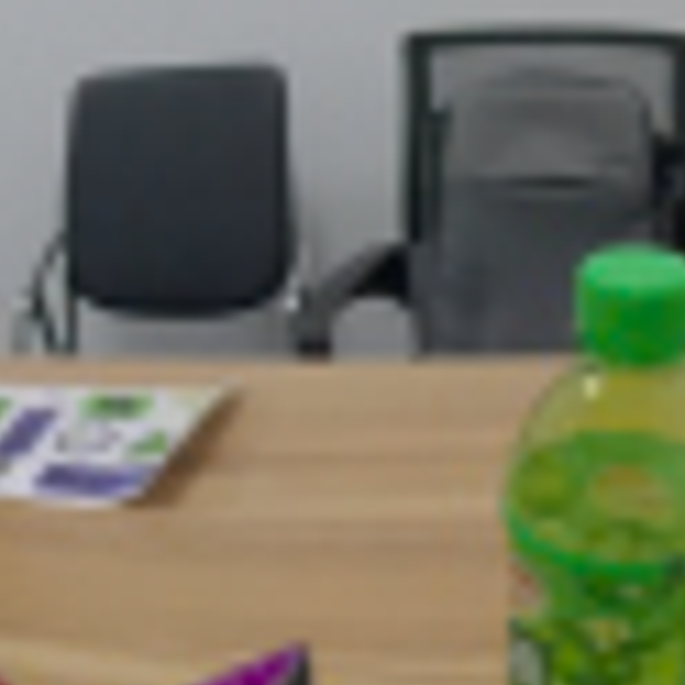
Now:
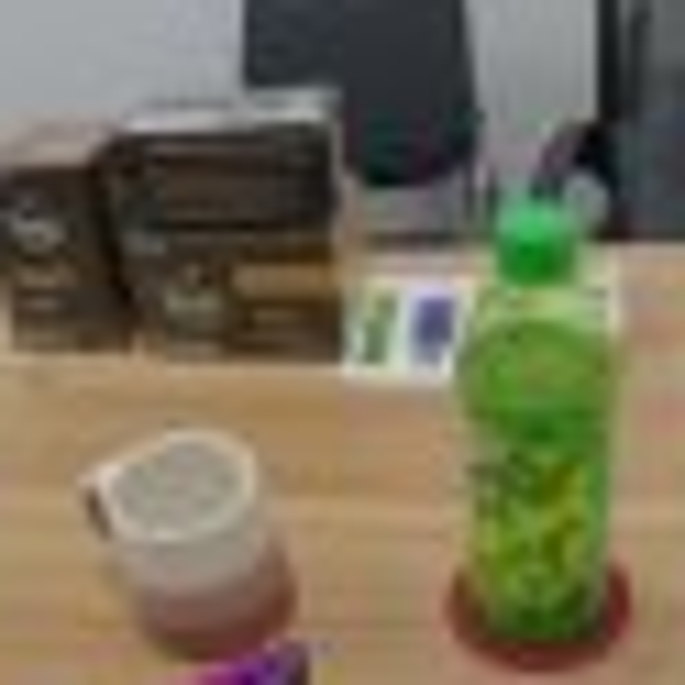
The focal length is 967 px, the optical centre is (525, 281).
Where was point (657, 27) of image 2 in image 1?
[456, 138]
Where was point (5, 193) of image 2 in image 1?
out of view
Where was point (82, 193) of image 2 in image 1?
out of view
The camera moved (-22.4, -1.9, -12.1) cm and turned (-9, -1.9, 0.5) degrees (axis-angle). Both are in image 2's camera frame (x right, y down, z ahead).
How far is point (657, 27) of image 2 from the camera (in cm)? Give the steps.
Same point in image 1: (456, 138)
Lens distortion: too large to triangulate
Depth ≈ 126.3 cm
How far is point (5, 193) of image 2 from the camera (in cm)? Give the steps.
Same point in image 1: out of view, so can't triangulate
Depth ≈ 58.0 cm
